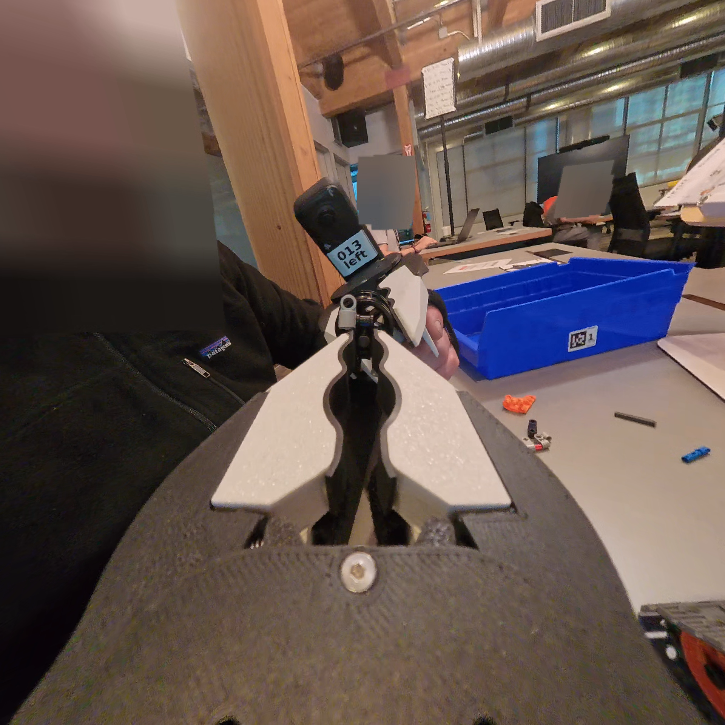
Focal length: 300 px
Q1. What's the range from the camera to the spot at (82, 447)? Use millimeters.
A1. about 209 mm

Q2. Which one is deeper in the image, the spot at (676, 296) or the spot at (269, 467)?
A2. the spot at (676, 296)

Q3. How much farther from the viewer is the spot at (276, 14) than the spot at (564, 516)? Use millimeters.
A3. about 596 mm

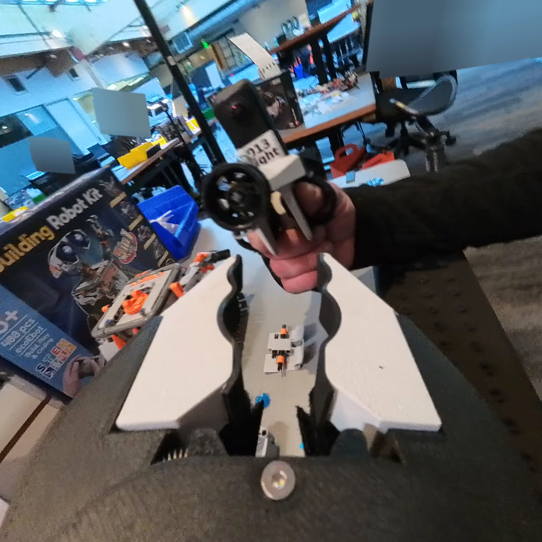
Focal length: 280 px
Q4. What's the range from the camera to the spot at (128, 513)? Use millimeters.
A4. about 44 mm

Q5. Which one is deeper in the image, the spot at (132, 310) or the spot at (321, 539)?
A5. the spot at (132, 310)

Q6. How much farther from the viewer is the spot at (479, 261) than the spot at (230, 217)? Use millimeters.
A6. about 1106 mm

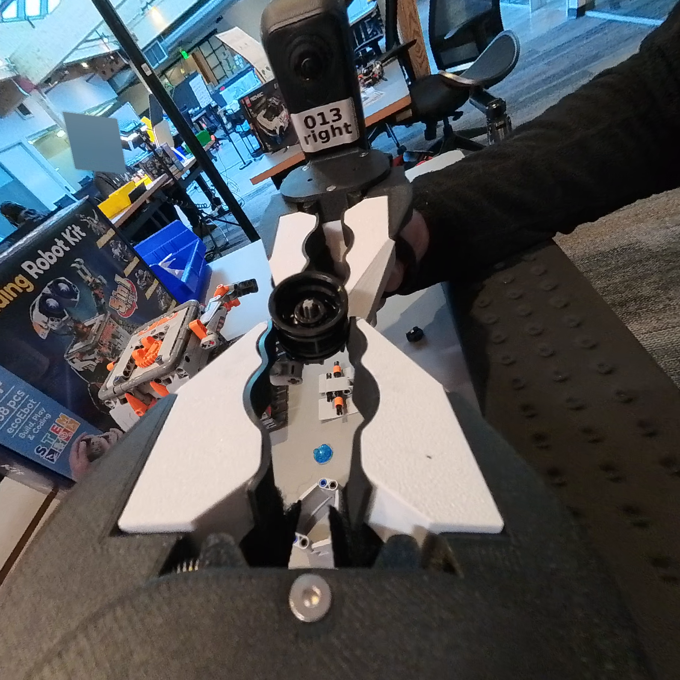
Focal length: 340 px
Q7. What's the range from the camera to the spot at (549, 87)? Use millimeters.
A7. about 2500 mm

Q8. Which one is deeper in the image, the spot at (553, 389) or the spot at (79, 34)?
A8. the spot at (79, 34)

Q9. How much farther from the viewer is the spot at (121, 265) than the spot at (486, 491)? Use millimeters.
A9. about 399 mm

